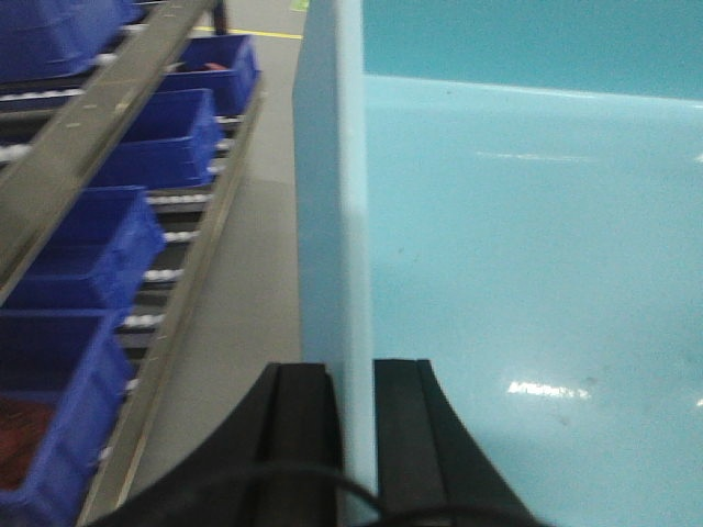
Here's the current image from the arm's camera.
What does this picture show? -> It shows a dark gripper at the edge of a pale blue container-like object, with blue boxes on a roller conveyor to the left.
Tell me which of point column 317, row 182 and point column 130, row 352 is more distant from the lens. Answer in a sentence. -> Point column 130, row 352 is further.
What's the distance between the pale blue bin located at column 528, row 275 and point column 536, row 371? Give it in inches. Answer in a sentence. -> My estimate is 1.6 inches.
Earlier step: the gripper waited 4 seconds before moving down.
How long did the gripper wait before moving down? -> 4 seconds
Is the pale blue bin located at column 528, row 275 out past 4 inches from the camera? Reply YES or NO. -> YES
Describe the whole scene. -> A large, smooth pale blue surface with an upright edge fills the right side, and two dark gripper fingers reach in from the bottom on either side of that edge. On the left, a row of dark blue open boxes sits on a roller conveyor with metal rails. A plain grey floor runs between them, with a yellow line in the distance.
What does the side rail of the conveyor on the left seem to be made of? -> It seems to be made of metal.
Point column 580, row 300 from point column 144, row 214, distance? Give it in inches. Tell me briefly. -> Approximately 42.0 inches.
